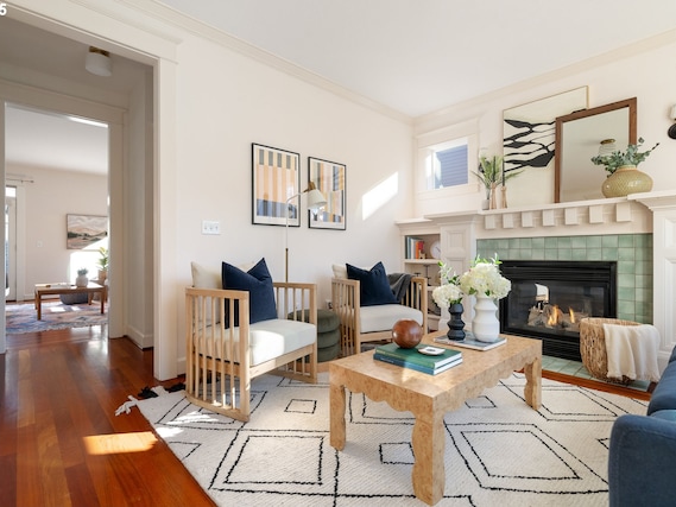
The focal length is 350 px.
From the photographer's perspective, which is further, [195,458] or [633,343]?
[633,343]

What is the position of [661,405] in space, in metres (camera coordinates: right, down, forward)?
(1.12, 0.53, 1.23)

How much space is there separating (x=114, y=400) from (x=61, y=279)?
664cm

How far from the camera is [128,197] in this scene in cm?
375

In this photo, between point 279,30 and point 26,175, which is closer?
point 279,30

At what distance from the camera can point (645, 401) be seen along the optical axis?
83.6 inches

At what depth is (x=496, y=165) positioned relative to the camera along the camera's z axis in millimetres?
3746

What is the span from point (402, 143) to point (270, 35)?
2.17 meters

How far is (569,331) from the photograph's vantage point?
3.26 m

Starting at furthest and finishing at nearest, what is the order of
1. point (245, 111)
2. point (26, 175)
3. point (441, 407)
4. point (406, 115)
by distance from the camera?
point (26, 175) > point (406, 115) > point (245, 111) > point (441, 407)

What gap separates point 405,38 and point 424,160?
1838mm

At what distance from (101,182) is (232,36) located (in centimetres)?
651

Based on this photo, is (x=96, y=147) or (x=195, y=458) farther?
(x=96, y=147)

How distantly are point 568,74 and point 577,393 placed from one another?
2.89 m

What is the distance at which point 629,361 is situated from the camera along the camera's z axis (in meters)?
2.40

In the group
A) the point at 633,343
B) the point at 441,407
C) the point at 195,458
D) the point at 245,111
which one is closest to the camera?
the point at 441,407

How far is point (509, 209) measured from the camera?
3.45 metres

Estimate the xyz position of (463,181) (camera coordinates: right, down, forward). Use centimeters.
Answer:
(149, -86, 418)

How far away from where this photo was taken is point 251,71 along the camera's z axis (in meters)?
3.05

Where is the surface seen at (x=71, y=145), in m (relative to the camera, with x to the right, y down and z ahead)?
(-4.27, -1.73, 5.56)

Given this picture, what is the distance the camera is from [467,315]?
147 inches

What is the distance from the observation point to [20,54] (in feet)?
9.75

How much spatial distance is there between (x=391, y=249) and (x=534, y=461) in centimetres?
302
